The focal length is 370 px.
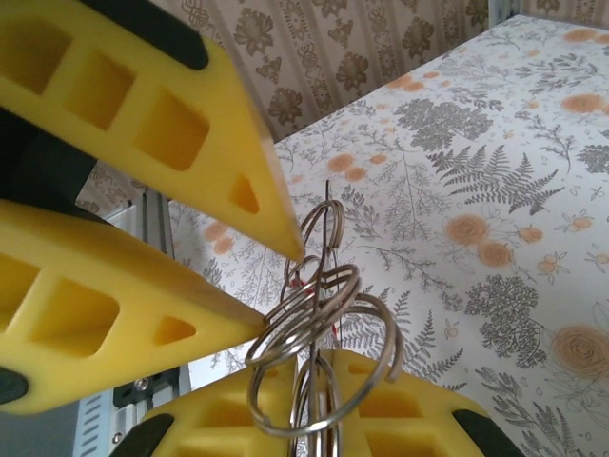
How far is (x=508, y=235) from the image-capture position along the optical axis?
0.36 metres

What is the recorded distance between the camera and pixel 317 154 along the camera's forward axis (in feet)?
1.88

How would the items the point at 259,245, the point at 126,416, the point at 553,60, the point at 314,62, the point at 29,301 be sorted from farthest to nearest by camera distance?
the point at 314,62 → the point at 553,60 → the point at 259,245 → the point at 126,416 → the point at 29,301

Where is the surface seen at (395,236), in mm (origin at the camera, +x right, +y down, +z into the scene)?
(97, 9, 408)

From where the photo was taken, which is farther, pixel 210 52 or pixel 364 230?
pixel 364 230

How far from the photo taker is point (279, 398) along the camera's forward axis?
2.70 inches

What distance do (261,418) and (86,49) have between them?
0.07m

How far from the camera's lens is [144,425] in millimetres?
60

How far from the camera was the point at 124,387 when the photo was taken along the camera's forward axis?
14.95 inches

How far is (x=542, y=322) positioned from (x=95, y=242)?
0.33 metres

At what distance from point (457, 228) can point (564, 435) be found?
0.655 ft

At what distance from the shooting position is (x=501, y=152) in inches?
17.26

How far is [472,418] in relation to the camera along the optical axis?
2.36 inches

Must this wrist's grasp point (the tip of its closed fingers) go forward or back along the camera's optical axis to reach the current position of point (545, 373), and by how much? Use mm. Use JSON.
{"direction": "forward", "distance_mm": 176}

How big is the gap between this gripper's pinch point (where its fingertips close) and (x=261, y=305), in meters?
0.32

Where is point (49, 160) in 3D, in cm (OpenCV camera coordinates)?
(-7.0, -1.8, 9.9)

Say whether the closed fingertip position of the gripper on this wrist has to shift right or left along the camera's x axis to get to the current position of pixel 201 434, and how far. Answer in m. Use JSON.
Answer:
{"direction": "left", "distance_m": 0.018}

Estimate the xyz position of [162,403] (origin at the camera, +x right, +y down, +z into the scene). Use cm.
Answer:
(-14.5, 17.5, 36.8)

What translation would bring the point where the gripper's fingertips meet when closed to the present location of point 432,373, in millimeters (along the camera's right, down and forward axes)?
(100, 81, 204)

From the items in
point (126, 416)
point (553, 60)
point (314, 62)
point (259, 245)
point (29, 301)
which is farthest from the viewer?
point (314, 62)

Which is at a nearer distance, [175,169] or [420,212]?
[175,169]

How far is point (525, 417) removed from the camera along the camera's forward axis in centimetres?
25.5

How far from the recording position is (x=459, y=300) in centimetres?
33.1

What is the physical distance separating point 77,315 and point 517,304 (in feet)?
1.09

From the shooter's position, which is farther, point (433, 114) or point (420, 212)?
point (433, 114)

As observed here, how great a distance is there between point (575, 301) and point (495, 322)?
0.208ft

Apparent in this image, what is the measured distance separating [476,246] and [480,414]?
1.087 ft
